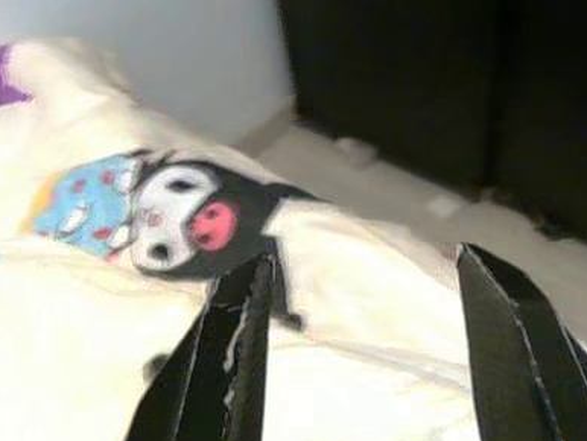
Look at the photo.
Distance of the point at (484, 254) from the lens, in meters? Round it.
0.11 m
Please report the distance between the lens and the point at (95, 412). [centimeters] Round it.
38 cm
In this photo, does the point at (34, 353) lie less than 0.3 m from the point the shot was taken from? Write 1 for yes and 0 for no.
0
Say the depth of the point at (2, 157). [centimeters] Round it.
67 cm
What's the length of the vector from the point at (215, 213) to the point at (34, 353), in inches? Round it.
7 in
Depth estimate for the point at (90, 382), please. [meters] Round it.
0.39 m
